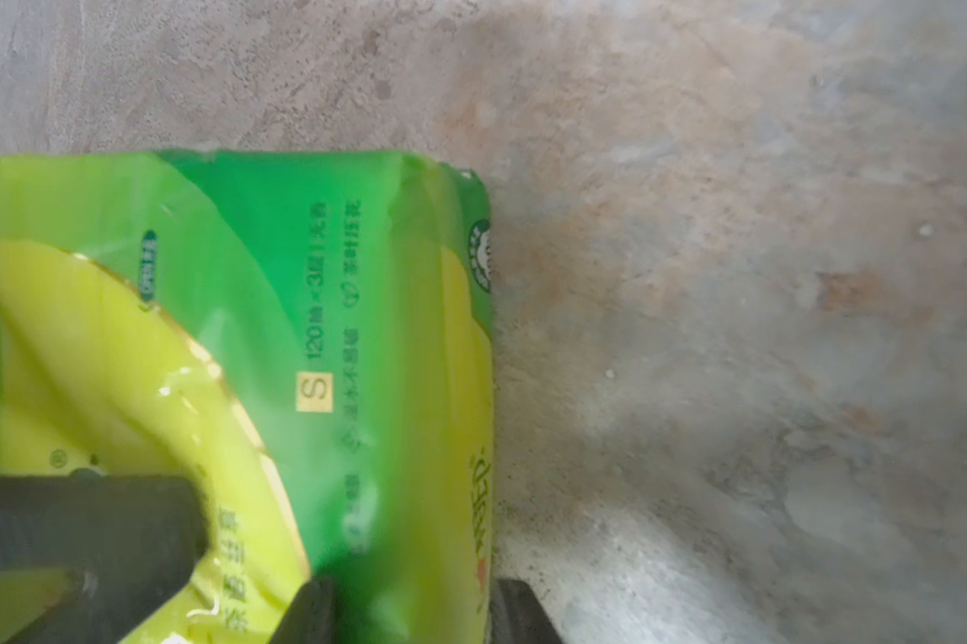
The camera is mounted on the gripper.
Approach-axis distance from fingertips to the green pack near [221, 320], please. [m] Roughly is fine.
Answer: 0.03 metres.
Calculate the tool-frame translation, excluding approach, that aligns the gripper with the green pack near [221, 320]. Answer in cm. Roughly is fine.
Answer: 4 centimetres to the left, 3 centimetres up.
